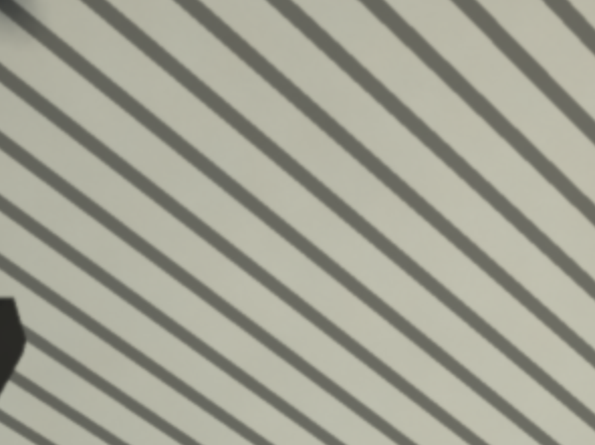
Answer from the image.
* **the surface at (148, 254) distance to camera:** 18 cm.
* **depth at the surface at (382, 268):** 17 cm.
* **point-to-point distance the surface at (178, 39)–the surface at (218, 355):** 7 cm.
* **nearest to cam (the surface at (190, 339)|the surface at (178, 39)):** The surface at (178, 39).
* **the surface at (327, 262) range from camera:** 17 cm.
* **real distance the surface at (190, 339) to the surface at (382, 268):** 4 cm.
